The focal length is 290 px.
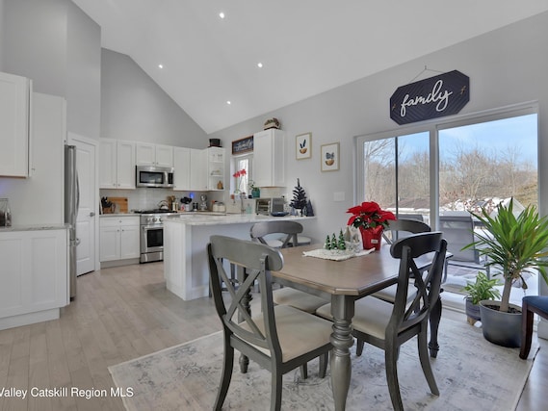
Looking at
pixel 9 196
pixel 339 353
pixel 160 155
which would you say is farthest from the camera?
pixel 160 155

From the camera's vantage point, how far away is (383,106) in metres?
3.65

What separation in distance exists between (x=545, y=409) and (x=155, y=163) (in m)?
5.95

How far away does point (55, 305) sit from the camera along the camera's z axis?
2.67m

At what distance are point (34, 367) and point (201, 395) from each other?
48.6 inches

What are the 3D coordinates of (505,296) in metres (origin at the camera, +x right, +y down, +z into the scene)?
(1.87, 0.74, 2.44)

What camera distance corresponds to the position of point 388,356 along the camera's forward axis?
4.87 ft

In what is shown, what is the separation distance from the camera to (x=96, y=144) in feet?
15.0

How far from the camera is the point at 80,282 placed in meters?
3.96

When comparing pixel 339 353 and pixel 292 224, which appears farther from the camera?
pixel 292 224

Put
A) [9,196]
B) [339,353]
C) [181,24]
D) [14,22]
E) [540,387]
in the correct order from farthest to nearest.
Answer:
1. [181,24]
2. [14,22]
3. [9,196]
4. [540,387]
5. [339,353]

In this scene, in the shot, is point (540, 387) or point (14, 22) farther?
point (14, 22)

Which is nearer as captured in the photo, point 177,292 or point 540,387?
point 540,387

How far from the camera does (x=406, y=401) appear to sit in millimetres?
1687

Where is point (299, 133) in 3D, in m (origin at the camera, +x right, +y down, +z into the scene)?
(0.40, -1.17, 4.71)

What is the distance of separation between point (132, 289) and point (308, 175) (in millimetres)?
2995

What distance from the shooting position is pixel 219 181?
255 inches

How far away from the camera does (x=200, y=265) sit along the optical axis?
3408 millimetres

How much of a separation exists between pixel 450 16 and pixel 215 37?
3.14m

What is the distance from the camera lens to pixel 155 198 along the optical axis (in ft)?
19.9

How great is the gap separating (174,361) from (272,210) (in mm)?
2845

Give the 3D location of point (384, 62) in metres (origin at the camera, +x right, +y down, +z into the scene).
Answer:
(1.32, -1.72, 3.53)

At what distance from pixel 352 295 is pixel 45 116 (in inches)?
142
